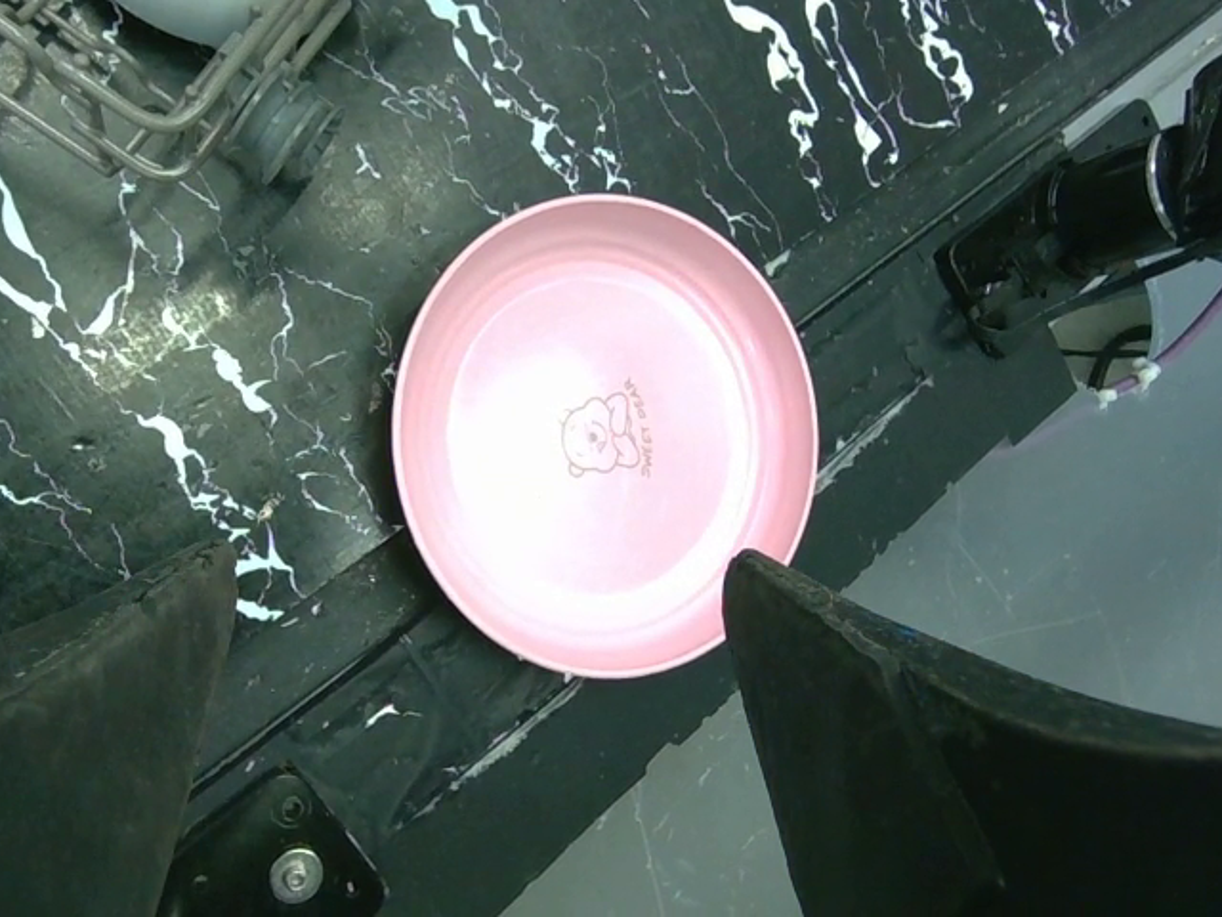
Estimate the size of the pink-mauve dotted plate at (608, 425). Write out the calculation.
Physical size ≈ 19.8 cm
Edges: (605, 195), (605, 677)
Apparent size = 677 - 195 = 482 px
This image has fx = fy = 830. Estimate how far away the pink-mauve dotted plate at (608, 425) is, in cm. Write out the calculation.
Depth = focal length × physical size / apparent size = 830 × 19.8 / 482 = 34.1 cm
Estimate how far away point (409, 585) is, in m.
0.340
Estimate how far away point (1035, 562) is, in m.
0.458
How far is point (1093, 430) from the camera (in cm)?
47.9
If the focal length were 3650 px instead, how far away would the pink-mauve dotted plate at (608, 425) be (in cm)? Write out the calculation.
Depth = focal length × physical size / apparent size = 3650 × 19.8 / 482 = 149.9 cm
